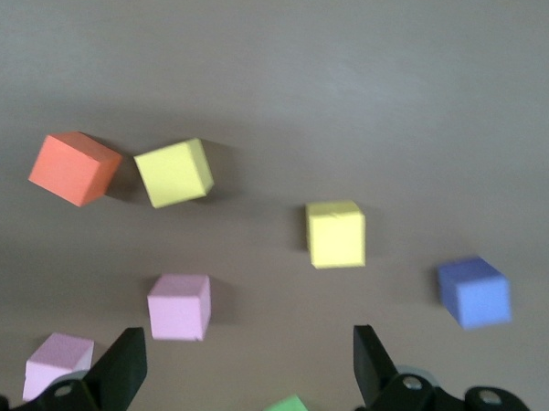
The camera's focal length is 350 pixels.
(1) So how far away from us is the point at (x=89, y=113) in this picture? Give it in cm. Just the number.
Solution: 42.6
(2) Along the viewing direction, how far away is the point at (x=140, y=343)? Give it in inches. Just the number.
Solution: 5.7
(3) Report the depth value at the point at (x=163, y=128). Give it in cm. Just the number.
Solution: 43.0
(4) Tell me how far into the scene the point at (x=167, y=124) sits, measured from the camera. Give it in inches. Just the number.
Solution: 16.9
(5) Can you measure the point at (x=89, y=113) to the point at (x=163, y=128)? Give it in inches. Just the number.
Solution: 3.6
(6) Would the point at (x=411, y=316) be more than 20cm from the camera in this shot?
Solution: yes
